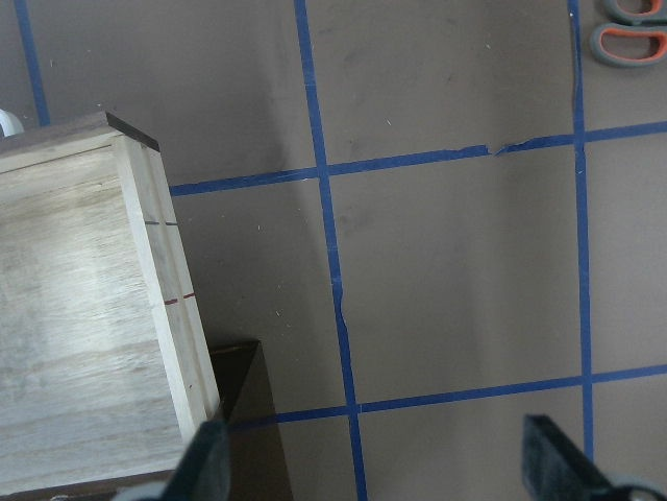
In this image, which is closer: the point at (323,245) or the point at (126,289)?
point at (126,289)
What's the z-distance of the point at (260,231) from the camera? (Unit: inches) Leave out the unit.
18.1
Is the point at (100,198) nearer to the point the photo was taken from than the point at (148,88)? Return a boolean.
true
